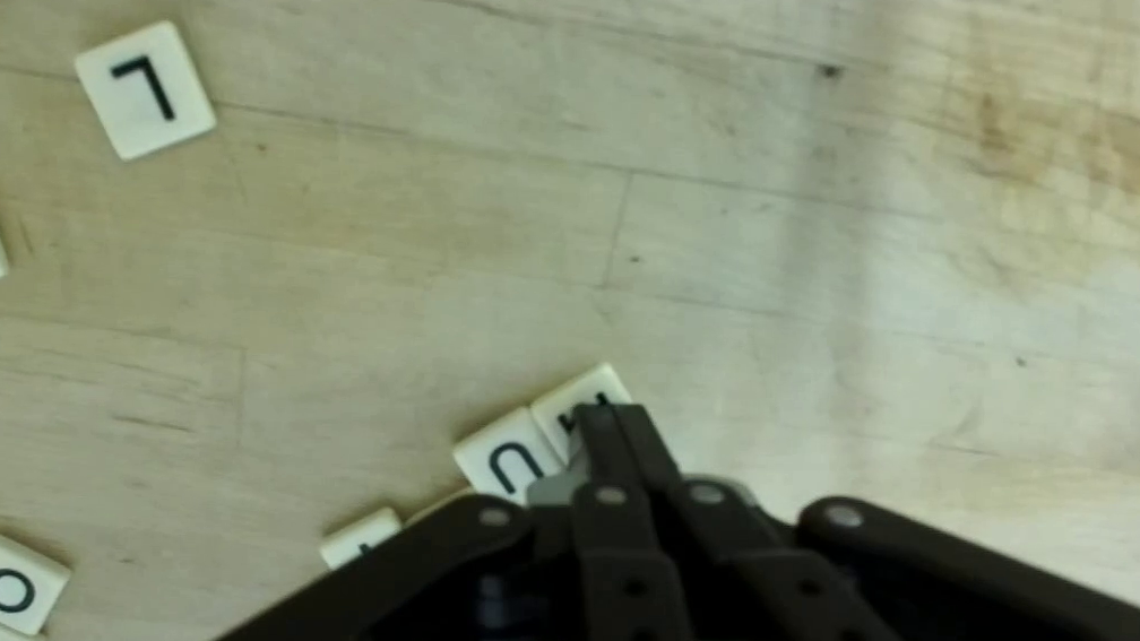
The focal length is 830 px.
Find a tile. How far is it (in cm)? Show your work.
Pixel: (135, 71)
Edges: (96, 112), (196, 71)
Size in the image = √((196 − 96)² + (112 − 71)²) = 108 px
Actual size ≈ 1.9 cm
Depth = focal length × actual size / size in the image = 830 × 1.9 / 108 = 14.6 cm
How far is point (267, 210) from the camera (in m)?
0.157
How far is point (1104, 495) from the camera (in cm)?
18.1
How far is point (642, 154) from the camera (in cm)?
15.4
